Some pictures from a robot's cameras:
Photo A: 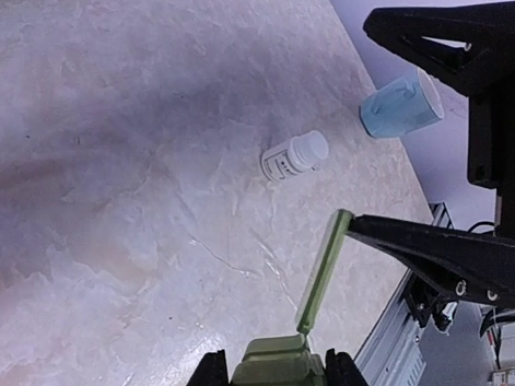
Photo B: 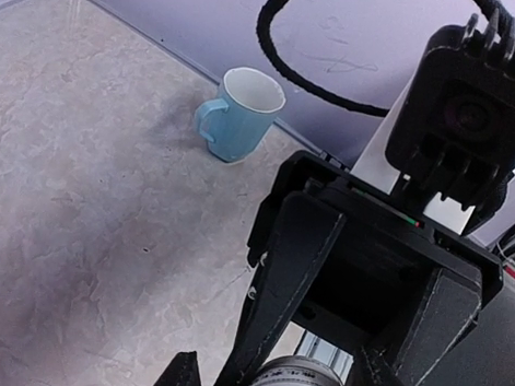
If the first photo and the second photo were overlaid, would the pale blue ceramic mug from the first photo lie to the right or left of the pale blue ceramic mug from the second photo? right
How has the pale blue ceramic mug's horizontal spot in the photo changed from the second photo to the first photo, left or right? right
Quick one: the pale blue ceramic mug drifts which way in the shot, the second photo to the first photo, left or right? right
